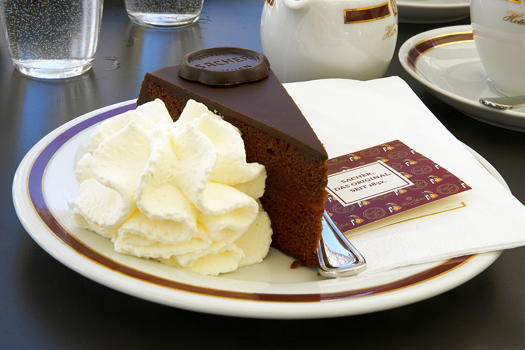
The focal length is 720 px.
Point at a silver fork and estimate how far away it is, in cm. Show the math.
Location: (337, 253)
Edge pixels: (323, 214), (348, 275)
Size in pixels = √((348 − 323)² + (275 − 214)²) = 66 px
Real size ≈ 2.5 cm
Distance from the camera = focal length × real size / size in pixels = 720 × 2.5 / 66 = 27.3 cm
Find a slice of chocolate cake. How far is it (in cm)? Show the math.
Location: (260, 133)
Edge pixels: (195, 52), (321, 229)
Size in pixels = √((321 − 195)² + (229 − 52)²) = 217 px
Real size ≈ 9.1 cm
Distance from the camera = focal length × real size / size in pixels = 720 × 9.1 / 217 = 30.2 cm
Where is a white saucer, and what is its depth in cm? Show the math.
Location: (200, 291)
Edge pixels: (16, 203), (472, 276)
Size in pixels = √((472 − 16)² + (276 − 203)²) = 462 px
Real size ≈ 16.3 cm
Distance from the camera = focal length × real size / size in pixels = 720 × 16.3 / 462 = 25.4 cm
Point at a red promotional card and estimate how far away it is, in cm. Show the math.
Location: (388, 187)
Edge pixels: (327, 191), (466, 184)
Size in pixels = √((466 − 327)² + (191 − 184)²) = 139 px
Real size ≈ 6.0 cm
Distance from the camera = focal length × real size / size in pixels = 720 × 6.0 / 139 = 31.1 cm
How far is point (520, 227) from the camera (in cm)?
28.3
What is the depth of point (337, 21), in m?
0.39
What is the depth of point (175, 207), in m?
0.27
